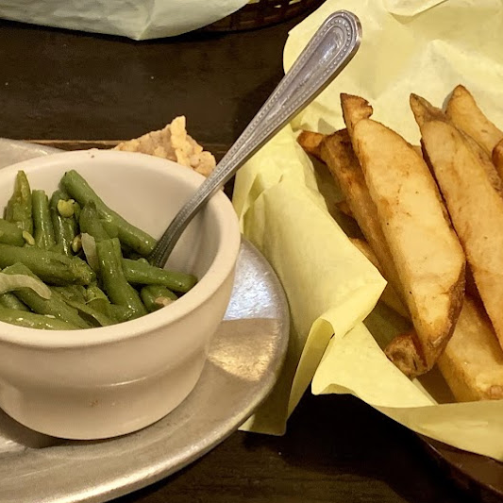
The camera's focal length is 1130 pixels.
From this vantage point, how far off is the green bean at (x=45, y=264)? It's roughly 0.379 m from the lens.
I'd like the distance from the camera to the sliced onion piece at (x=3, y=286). Around 0.362 m.
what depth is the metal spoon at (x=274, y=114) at Roughly 0.401 m from the viewpoint.
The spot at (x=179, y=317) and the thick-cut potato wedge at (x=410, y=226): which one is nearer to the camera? The nearer one is the spot at (x=179, y=317).
